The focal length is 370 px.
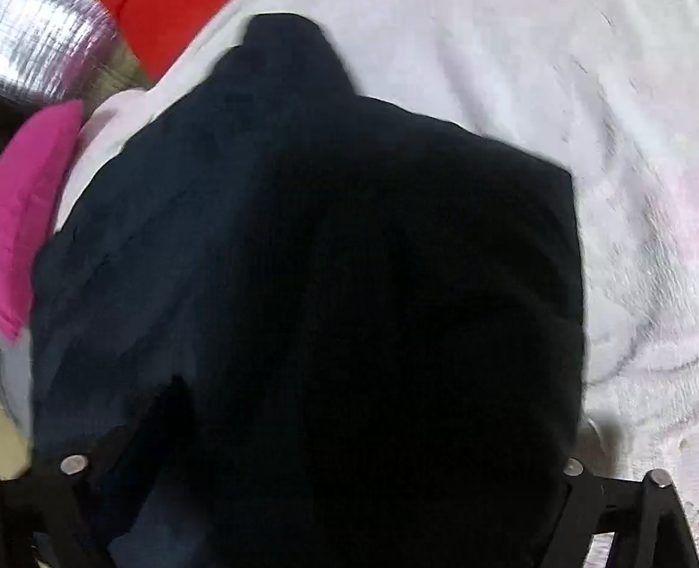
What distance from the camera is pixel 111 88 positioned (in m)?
0.675

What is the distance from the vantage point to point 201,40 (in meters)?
0.371

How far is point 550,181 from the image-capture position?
10.9 centimetres

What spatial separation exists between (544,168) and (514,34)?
73 mm

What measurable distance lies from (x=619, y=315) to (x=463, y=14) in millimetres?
157

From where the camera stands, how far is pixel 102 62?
0.599m

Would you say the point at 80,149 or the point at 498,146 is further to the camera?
the point at 80,149

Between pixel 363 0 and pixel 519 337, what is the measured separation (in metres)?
0.234

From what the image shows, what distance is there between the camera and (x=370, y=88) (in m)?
0.165

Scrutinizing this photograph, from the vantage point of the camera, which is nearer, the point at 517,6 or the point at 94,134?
the point at 517,6

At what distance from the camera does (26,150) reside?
0.341 m

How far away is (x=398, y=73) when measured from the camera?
0.157 m

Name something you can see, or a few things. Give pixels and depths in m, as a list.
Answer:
- magenta cloth (17, 217): 0.354 m

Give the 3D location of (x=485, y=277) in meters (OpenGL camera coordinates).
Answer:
(0.038, 0.002, -0.096)

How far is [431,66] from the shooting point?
0.147 meters

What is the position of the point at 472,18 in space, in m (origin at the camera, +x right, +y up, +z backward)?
(0.065, 0.131, -0.140)

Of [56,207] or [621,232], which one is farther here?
[56,207]

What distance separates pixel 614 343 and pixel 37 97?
43.50 inches
